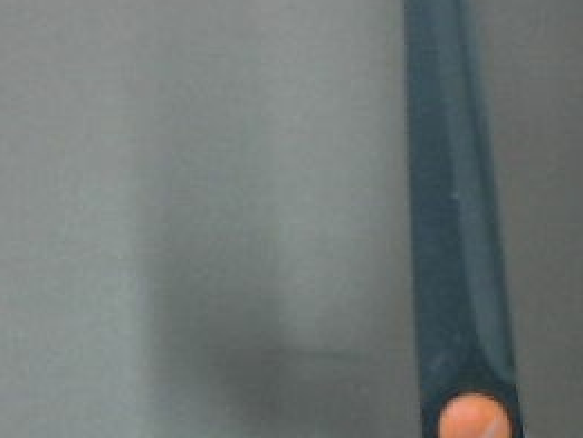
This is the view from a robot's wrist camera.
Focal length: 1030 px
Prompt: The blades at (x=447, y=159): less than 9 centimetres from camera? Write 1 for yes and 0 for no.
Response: 0

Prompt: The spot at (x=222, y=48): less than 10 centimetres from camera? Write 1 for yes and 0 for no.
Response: 0

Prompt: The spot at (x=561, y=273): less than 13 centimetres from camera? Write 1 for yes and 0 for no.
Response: 0

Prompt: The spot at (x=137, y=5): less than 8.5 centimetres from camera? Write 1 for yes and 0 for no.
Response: 0

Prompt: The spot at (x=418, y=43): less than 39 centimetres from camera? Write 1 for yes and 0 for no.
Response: 1

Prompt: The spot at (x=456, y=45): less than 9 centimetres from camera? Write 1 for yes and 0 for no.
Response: 0

